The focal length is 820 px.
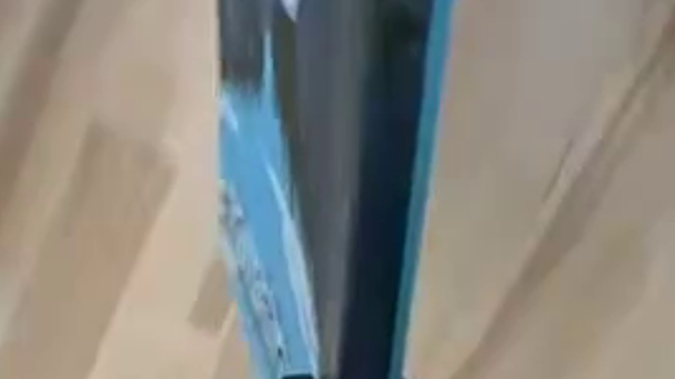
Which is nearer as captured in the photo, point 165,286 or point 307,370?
point 307,370

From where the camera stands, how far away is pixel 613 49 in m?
0.306

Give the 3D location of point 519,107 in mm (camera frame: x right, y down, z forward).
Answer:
(65, -29, 311)

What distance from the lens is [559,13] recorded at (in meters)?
0.309

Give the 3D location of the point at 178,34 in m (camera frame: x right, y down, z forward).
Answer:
(-0.065, -0.062, 0.332)

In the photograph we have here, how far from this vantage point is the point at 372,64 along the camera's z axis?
76 mm

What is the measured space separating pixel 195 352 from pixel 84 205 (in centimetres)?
7.8

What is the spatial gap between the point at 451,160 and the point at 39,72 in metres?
0.175

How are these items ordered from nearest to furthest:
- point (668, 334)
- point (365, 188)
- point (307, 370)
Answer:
point (365, 188), point (307, 370), point (668, 334)

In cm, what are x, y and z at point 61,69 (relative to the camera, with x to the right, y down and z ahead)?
(-11.6, -5.0, 34.0)

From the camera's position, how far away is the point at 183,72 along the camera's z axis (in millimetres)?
332

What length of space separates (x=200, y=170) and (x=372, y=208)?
0.849 feet

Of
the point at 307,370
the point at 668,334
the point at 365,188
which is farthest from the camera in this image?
the point at 668,334

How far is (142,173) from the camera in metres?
0.334

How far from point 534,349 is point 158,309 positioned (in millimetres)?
150

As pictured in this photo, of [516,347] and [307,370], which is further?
[516,347]

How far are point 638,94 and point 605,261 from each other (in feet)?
0.195

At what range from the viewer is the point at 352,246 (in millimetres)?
81

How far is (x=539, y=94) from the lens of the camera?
1.016 ft

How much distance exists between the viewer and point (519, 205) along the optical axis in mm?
311

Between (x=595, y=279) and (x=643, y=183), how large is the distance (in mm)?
38

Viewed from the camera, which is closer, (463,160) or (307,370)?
(307,370)

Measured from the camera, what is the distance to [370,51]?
7.6 cm
